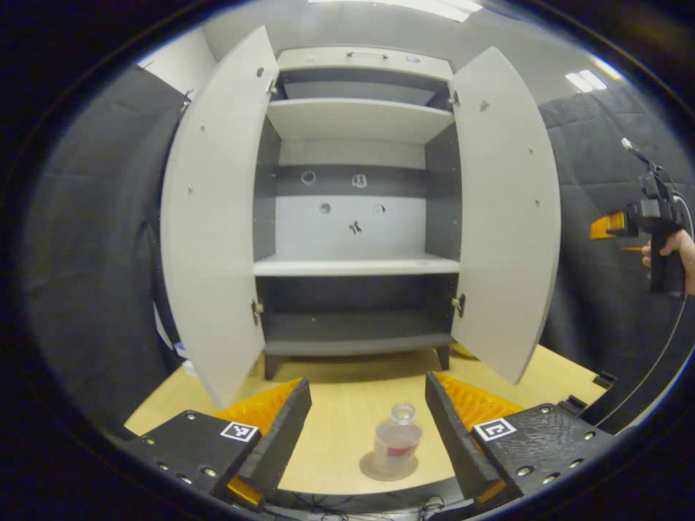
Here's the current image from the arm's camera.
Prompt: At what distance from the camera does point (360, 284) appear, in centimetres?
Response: 71.8 cm.

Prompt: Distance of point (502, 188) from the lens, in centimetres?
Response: The camera is 33.7 cm from point (502, 188).

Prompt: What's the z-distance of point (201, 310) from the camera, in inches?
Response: Close to 10.2 in.

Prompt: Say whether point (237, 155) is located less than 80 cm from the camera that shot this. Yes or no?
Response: yes

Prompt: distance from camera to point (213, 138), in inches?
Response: It's roughly 10.1 in from the lens.

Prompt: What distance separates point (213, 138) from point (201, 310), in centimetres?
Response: It comes to 28.1 cm.

